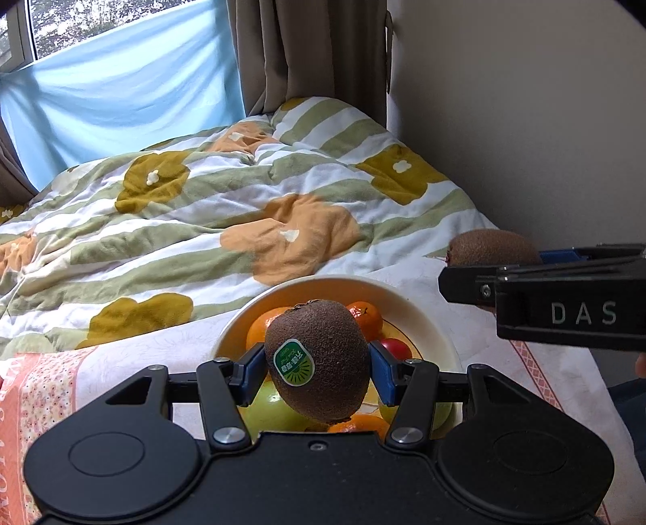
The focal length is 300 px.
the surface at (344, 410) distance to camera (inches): 4.9
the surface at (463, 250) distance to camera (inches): 5.5
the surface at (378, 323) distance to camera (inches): 9.5
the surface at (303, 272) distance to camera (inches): 21.6
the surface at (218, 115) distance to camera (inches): 44.6
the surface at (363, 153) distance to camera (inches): 32.2
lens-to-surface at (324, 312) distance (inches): 5.3
